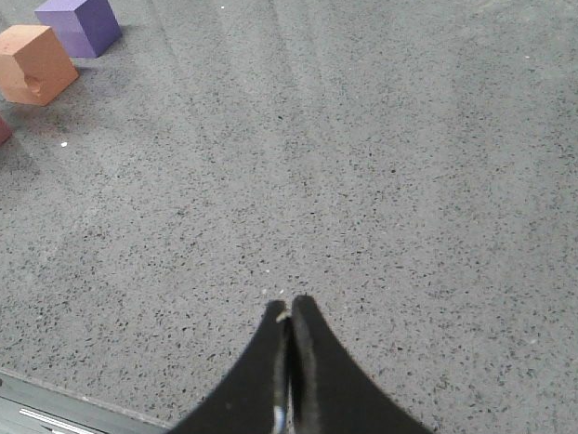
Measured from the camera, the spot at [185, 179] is 386 millimeters away.
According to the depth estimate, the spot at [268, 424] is 65 millimeters from the camera.
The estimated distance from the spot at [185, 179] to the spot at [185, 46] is 242 millimeters.
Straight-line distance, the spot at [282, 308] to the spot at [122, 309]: 230 millimeters.
